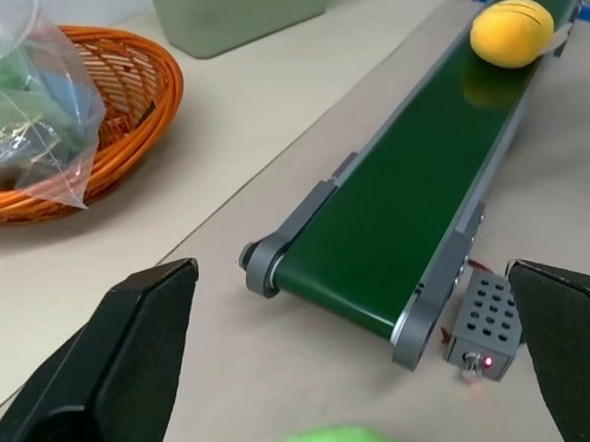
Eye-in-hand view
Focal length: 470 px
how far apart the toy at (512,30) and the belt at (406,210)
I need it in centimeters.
roughly 24 cm
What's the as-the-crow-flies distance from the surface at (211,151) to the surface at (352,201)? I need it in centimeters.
roughly 20 cm
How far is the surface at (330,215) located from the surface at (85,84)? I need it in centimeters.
roughly 25 cm
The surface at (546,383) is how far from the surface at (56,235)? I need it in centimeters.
roughly 39 cm
